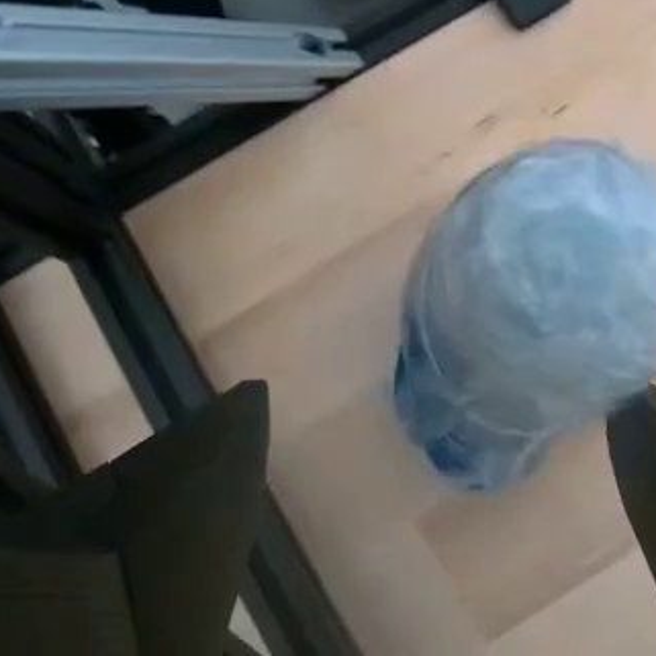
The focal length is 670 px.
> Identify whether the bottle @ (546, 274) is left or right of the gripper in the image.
right
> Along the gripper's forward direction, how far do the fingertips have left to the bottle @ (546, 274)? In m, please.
0.007 metres
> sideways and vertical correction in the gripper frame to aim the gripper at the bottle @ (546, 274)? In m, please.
right 0.017 metres, up 0.020 metres
